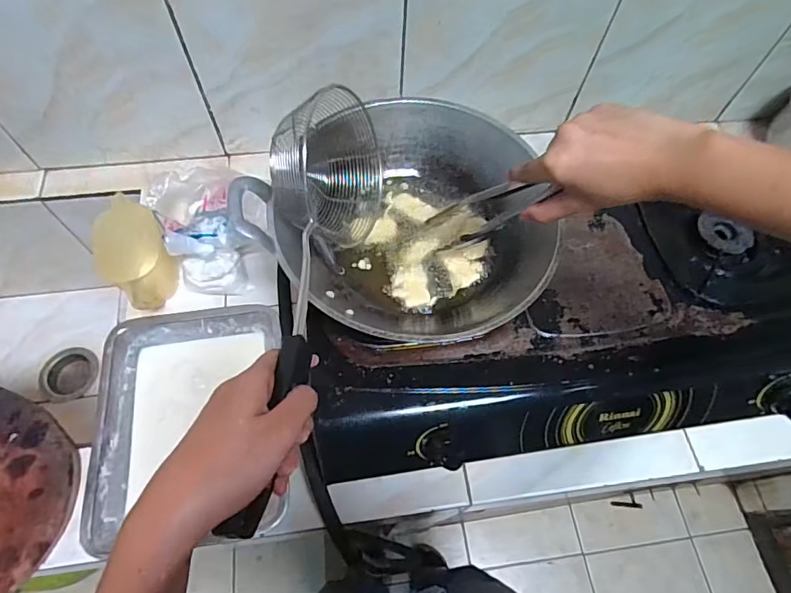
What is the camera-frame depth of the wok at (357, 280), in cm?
51.5
